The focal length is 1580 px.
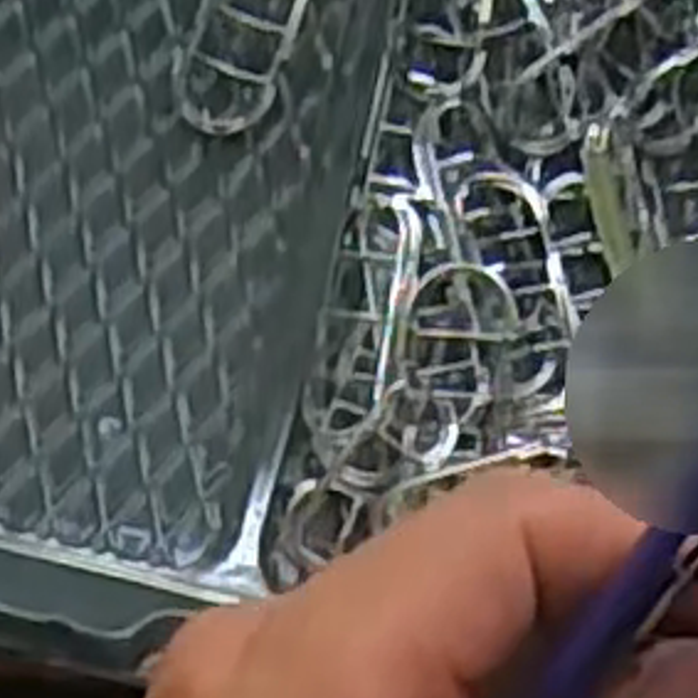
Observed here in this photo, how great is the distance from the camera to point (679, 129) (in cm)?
36.2

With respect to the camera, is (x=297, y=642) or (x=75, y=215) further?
(x=75, y=215)

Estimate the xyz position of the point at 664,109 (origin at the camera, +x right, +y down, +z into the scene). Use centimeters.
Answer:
(7.1, -5.3, 36.3)

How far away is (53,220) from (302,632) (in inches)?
6.46

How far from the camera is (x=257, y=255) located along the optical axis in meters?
0.348

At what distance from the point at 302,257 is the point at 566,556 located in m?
0.148

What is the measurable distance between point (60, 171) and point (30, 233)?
0.051 ft

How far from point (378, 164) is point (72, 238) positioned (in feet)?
0.229

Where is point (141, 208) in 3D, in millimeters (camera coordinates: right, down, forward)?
(-46, -31, 348)

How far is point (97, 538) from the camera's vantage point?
1.072 feet

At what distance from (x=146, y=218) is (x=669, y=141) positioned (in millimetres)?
118

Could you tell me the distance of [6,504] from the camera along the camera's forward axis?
0.325 metres

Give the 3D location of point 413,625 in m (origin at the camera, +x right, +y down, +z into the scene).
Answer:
(0.008, 0.036, 0.205)

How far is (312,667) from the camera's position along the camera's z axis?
0.201 metres

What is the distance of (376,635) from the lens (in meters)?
0.204

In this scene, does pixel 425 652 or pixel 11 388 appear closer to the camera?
pixel 425 652

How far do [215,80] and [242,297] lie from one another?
0.050 metres

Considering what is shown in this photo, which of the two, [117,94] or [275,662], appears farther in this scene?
[117,94]

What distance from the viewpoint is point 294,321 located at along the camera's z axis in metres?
0.343

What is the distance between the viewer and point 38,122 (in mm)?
347

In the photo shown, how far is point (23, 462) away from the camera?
1.078ft
